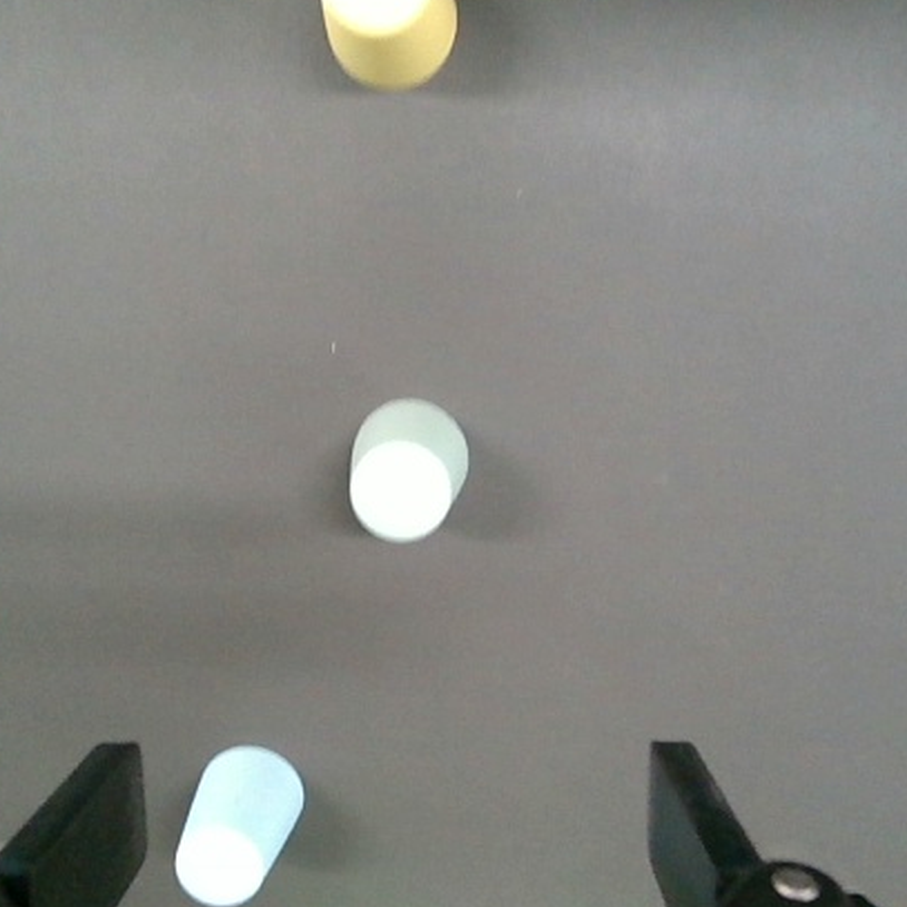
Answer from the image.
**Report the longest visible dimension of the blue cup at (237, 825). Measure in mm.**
108 millimeters

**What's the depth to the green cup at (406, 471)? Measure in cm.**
46.6 centimeters

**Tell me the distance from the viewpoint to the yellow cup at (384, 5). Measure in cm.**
41.8 centimeters

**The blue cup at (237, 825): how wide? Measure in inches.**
2.7 inches

